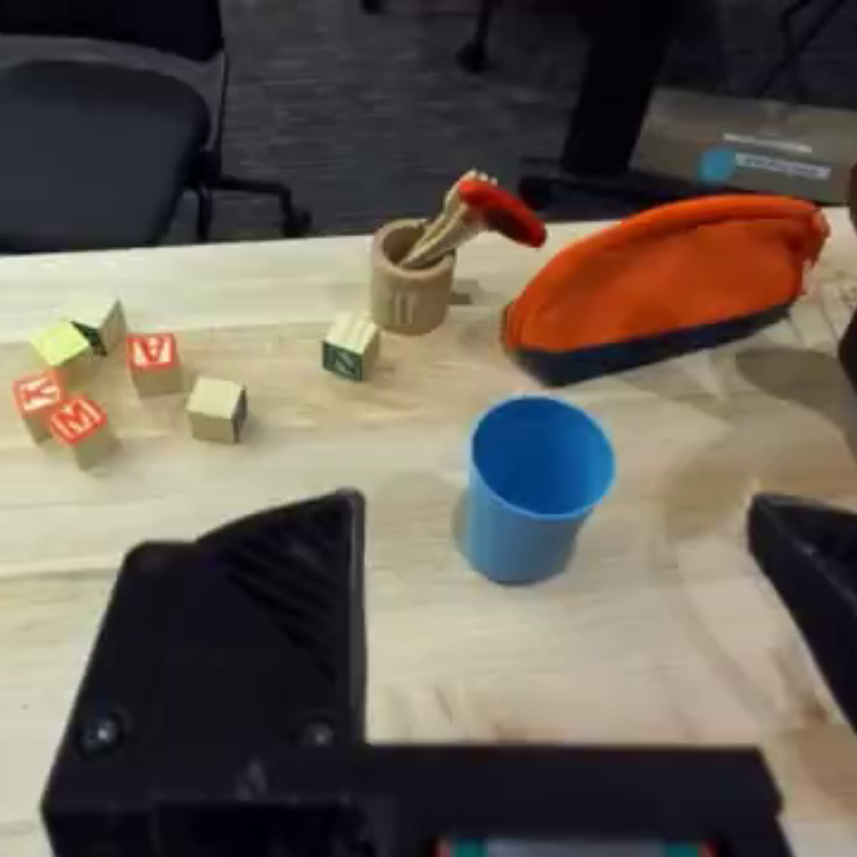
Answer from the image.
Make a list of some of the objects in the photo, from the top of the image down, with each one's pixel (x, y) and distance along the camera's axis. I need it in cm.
orange zipper pouch: [693, 274], 58.8 cm
small wooden cup: [403, 301], 60.2 cm
wooden alphabet block: [108, 336], 59.9 cm
wooden alphabet block: [351, 346], 58.1 cm
wooden alphabet block: [63, 348], 57.3 cm
wooden alphabet block: [153, 360], 57.0 cm
wooden alphabet block: [36, 396], 55.1 cm
wooden alphabet block: [217, 408], 54.9 cm
wooden alphabet block: [79, 424], 53.9 cm
blue plastic cup: [541, 465], 50.7 cm

